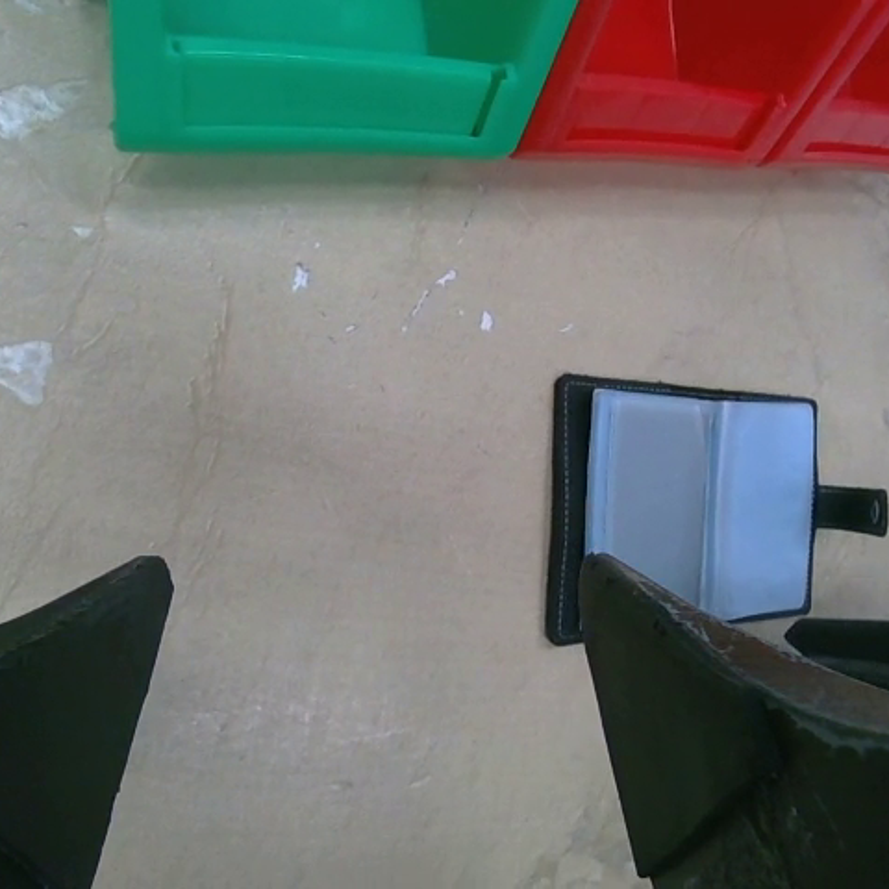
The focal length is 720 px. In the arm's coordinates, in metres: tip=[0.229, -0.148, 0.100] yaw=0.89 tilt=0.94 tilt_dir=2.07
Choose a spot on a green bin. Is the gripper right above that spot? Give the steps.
Green bin: at (319, 84)
Spot straight below the gripper: (255, 533)
Error right in the picture ≈ 0.004 m
Error up in the picture ≈ 0.122 m
Picture right, in the arm's axes = (cos(yaw), sin(yaw)) = (cos(0.89), sin(0.89)) = (0.629, 0.777)
Picture up, in the arm's axes = (-sin(yaw), cos(yaw)) = (-0.777, 0.629)
Move = error right · picture right + error up · picture up = 0.004 · (0.629, 0.777) + 0.122 · (-0.777, 0.629) = (-0.092, 0.080) m
Target = tip + move = (0.229, -0.148) + (-0.092, 0.080) = (0.137, -0.068) m
Distance to move = √((-0.092)² + 0.080²) = 0.122 m
Lined up (within 0.02 m)? 0.122 ≥ 0.02, so no
